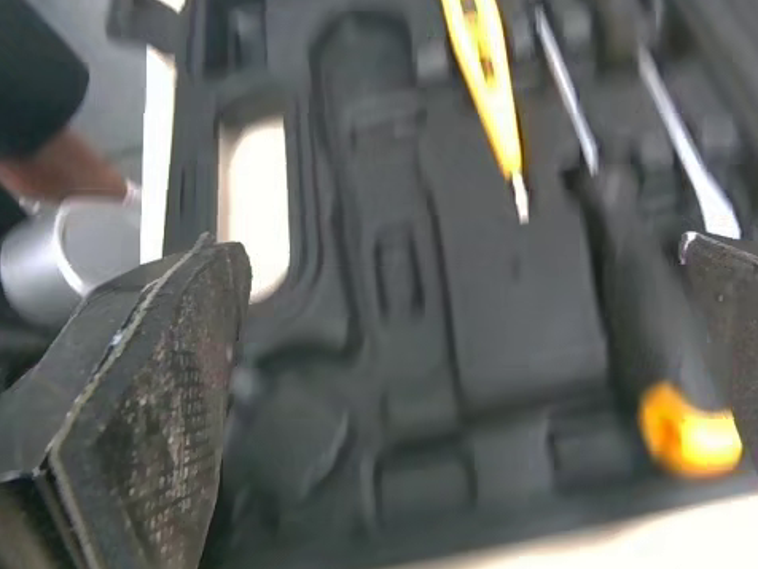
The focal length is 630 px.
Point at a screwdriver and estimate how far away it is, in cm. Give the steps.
Position in the image: (475, 29)
Endpoints: (462, 73), (507, 62)
Apparent span = √((507 - 462)² + (73 - 62)²) = 46 px
Real span ≈ 1.6 cm
Depth = focal length × real span / apparent span = 630 × 1.6 / 46 = 21.9 cm
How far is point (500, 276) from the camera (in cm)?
17.7
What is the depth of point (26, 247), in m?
0.360
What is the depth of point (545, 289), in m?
0.172
